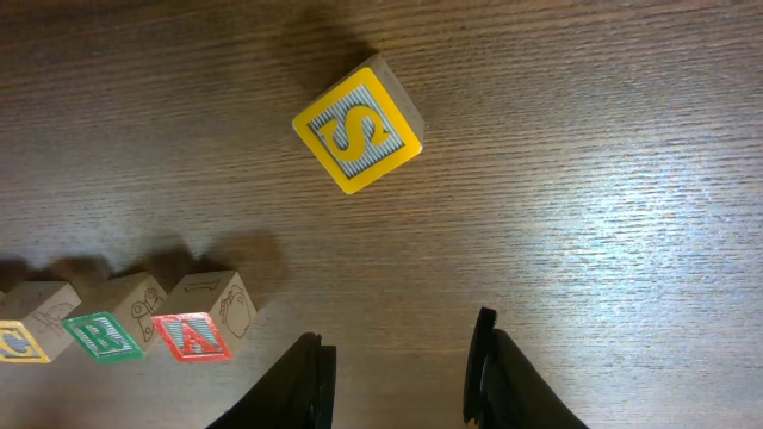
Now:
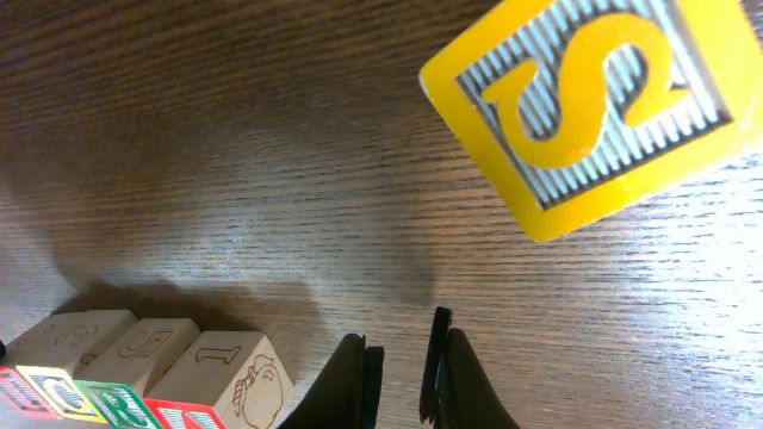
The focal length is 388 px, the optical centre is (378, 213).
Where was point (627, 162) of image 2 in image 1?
[376, 159]
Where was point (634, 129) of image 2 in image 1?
[375, 146]
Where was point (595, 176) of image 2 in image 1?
[366, 165]
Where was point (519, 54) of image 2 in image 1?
[330, 116]
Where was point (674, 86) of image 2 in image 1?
[384, 131]
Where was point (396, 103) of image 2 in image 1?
[289, 126]
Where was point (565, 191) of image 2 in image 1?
[356, 171]
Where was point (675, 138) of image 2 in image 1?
[389, 150]
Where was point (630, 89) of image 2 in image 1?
[371, 132]
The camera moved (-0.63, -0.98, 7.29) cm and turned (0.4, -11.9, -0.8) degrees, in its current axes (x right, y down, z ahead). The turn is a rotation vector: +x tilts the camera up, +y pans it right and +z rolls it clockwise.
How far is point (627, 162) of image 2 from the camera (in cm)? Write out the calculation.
In image 1: (376, 159)
Lens distortion: small
With the camera's turn undone = (376, 159) rotated by (-0.4, 11.9, 0.8) degrees = (458, 161)
Shift in x = 458 - 627 = -169 px
Pixels from centre = 458 - 378 = 80 px
Depth = (focal length · move right - pixels from centre · move ahead) / shift = (388 · (-0.63) - 80 · 7.29) / (-169) = (-244.44 - 583.2) / (-169) = -827.64 / (-169) = 4.9 cm
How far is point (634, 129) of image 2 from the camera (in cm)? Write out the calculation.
In image 1: (375, 146)
Lens distortion: small
With the camera's turn undone = (375, 146) rotated by (-0.4, 11.9, 0.8) degrees = (458, 148)
Shift in x = 458 - 634 = -176 px
Pixels from centre = 458 - 378 = 80 px
Depth = (focal length · move right - pixels from centre · move ahead) / shift = (388 · (-0.63) - 80 · 7.29) / (-176) = (-244.44 - 583.2) / (-176) = -827.64 / (-176) = 4.7 cm
